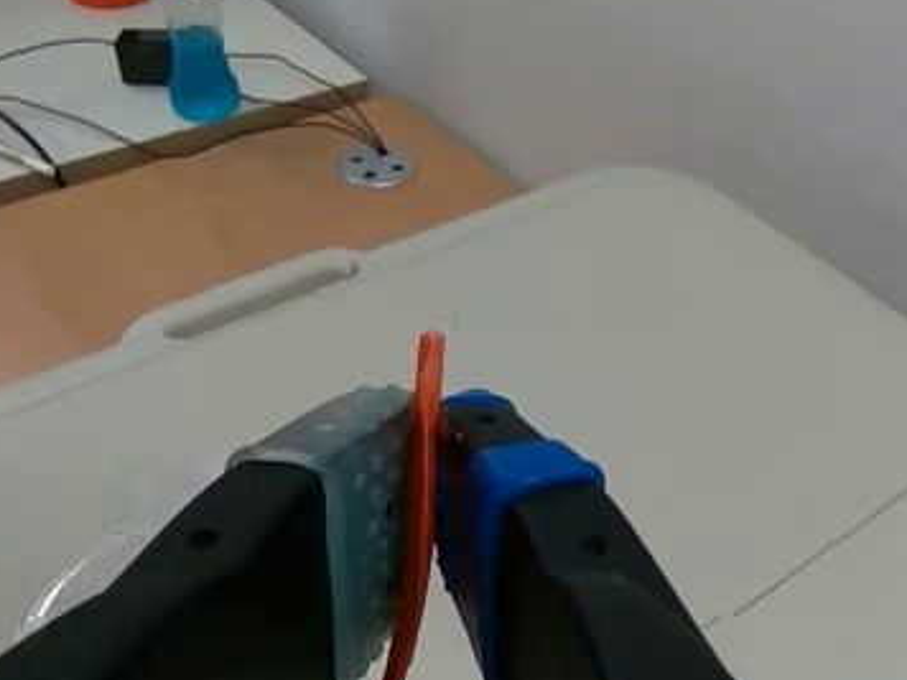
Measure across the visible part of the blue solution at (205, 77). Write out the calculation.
Real size ≈ 8.9 cm
Edge pixels: (205, 26), (205, 120)
Apparent size = 120 − 26 = 94 px
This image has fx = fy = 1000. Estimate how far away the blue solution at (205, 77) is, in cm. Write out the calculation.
Distance = focal length × real size ÷ apparent size = 1000 × 8.9 ÷ 94 = 94.7 cm
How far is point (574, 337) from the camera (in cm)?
49.4
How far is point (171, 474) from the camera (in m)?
0.41
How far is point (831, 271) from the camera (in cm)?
54.9
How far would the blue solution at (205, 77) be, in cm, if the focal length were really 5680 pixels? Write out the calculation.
Distance = focal length × real size ÷ apparent size = 5680 × 8.9 ÷ 94 = 537.8 cm
